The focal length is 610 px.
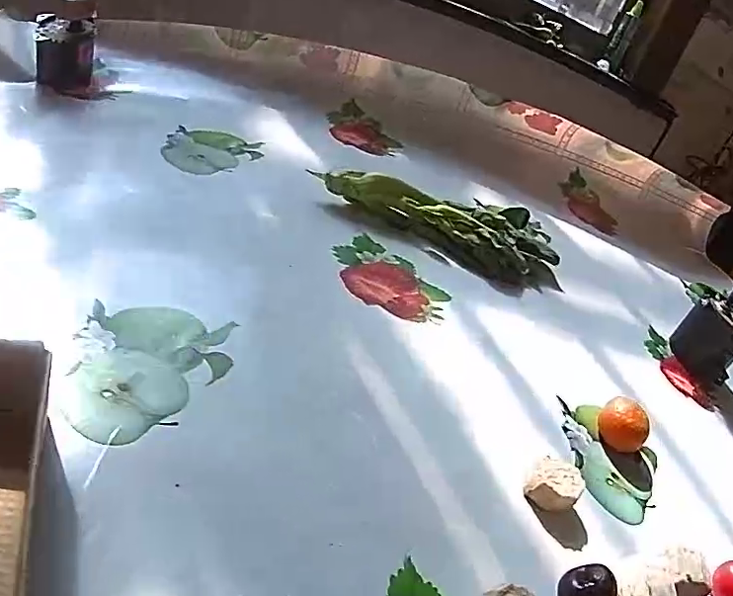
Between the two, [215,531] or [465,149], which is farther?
[465,149]

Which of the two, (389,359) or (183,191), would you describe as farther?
(183,191)

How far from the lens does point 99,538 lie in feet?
0.622

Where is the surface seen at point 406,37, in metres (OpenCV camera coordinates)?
(0.087, -0.546, 1.176)

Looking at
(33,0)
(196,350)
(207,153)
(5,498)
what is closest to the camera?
(5,498)

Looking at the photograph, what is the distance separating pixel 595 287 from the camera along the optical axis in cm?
50.8

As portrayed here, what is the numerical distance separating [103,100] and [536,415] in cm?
45.0

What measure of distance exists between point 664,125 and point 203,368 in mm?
1409

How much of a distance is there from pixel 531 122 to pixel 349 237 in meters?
0.335

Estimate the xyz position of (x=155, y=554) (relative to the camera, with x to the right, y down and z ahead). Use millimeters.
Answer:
(-76, 89, 192)

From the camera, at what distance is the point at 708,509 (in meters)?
0.328

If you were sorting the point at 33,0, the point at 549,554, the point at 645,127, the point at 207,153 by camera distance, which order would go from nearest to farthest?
the point at 549,554 < the point at 207,153 < the point at 33,0 < the point at 645,127

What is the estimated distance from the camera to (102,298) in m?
0.291

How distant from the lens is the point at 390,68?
61.3cm

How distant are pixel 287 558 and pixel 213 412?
7.5 cm

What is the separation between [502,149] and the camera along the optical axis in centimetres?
64.4

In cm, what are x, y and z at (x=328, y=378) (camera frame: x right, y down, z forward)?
(-1.9, 3.9, 29.6)

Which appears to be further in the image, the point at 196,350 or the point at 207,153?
the point at 207,153

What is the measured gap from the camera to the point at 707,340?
44.9cm

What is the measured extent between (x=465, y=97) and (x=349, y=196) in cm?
25.8

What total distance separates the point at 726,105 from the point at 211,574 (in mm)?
1592

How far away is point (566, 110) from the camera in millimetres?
1290

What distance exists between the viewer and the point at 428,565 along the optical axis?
0.744 ft
